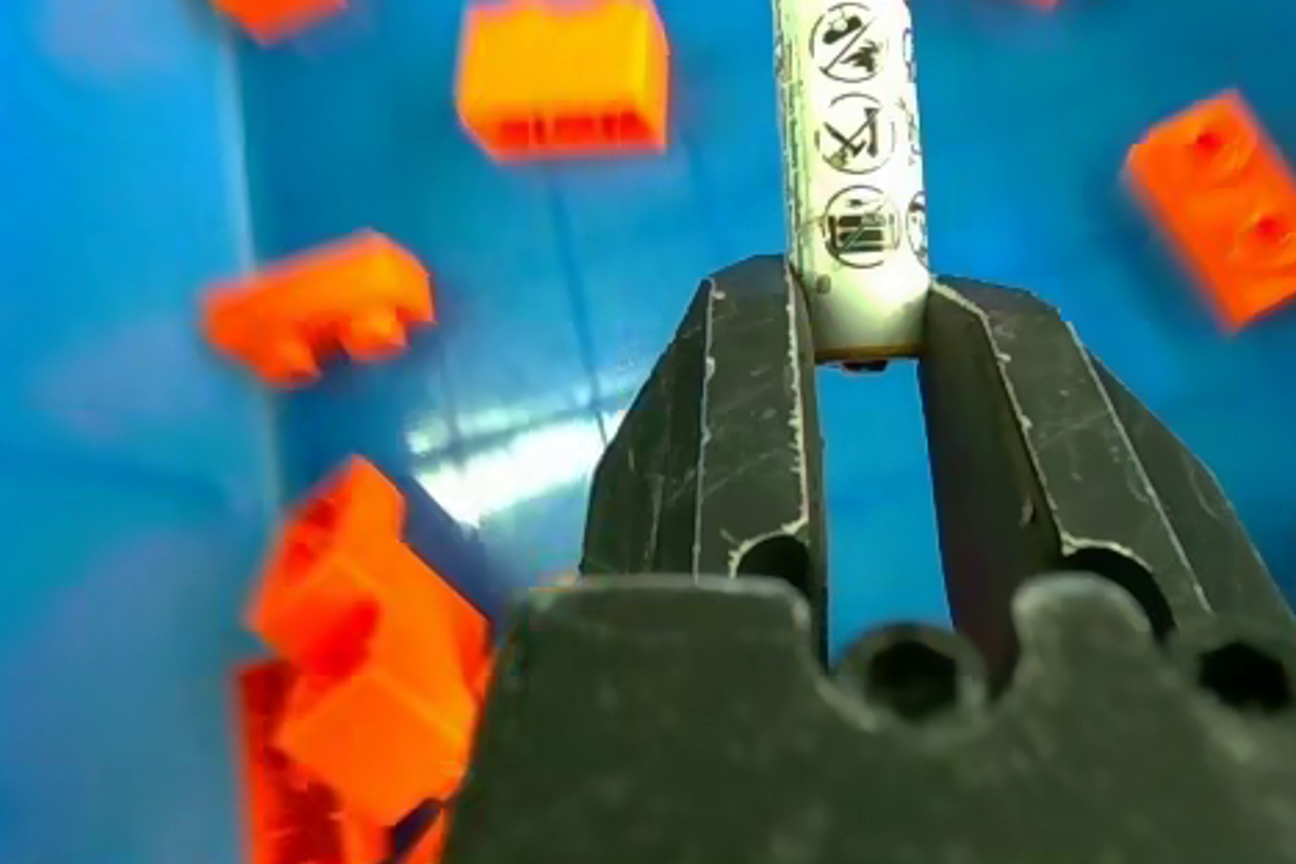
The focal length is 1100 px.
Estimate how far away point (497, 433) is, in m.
0.178
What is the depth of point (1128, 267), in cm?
17.0
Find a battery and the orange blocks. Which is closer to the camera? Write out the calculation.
Battery: at (848, 112), depth ≈ 10.7 cm
Orange blocks: at (566, 65), depth ≈ 17.9 cm
Compare the depths: 10.7 < 17.9
Answer: battery
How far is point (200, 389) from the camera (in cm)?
17.3
